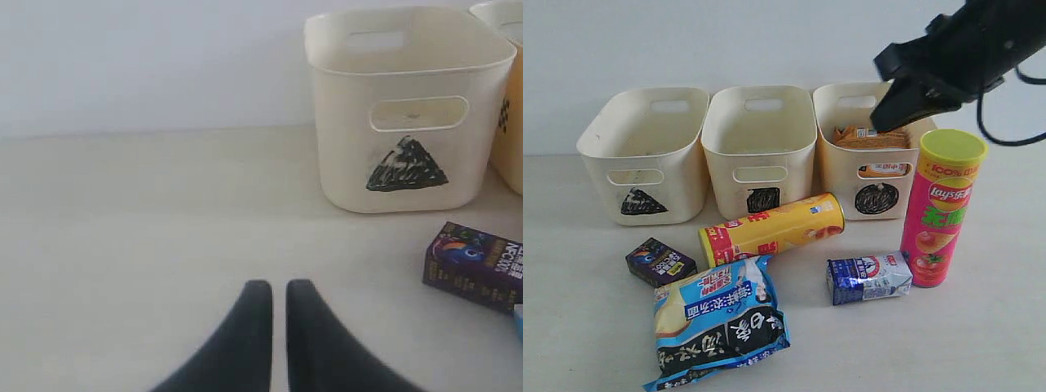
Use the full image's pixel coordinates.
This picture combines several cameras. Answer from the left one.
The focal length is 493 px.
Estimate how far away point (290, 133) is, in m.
0.677
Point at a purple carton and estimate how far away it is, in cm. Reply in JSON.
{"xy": [492, 266], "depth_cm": 36.0}
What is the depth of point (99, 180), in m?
0.597
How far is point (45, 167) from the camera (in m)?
0.641
